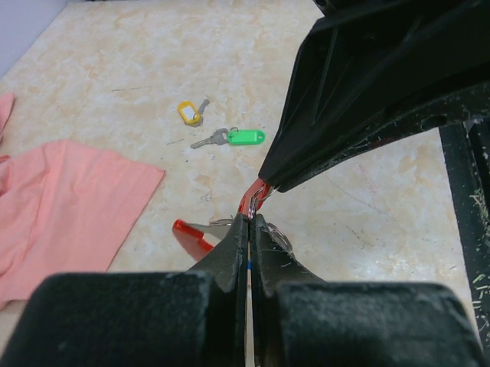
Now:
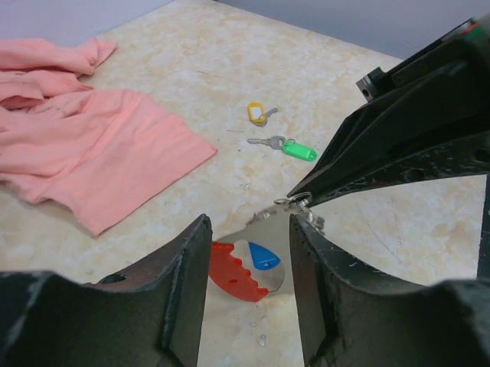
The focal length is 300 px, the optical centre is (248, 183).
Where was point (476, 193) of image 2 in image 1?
hidden
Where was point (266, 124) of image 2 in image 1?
[203, 121]
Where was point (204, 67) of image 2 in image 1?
[118, 83]
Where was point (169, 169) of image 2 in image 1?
[124, 211]
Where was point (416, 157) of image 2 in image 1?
moved
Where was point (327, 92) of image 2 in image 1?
[251, 61]
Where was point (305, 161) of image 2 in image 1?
[256, 145]
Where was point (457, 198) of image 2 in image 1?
hidden
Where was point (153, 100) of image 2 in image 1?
[79, 142]
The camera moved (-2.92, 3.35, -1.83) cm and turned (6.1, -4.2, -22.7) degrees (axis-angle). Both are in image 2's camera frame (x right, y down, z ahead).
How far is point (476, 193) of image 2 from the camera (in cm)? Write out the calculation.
Same point in image 1: hidden, so can't triangulate
Estimated depth: about 38.2 cm
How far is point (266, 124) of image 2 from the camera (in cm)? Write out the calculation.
Same point in image 1: (203, 121)
Lens distortion: small
Corrected for the turn = (203, 121) rotated by (-6.1, 4.2, 22.7) degrees = (246, 145)
Parallax in y = 145 - 124 = 21 px
Pixels from centre = 145 - 183 = -38 px
Depth = (focal length * move down - pixels from centre * move ahead) / parallax = (300 * 3.35 - (-38) * (-1.83)) / 21 = (1005 - 69.54) / 21 = 935.46 / 21 = 44.5 cm
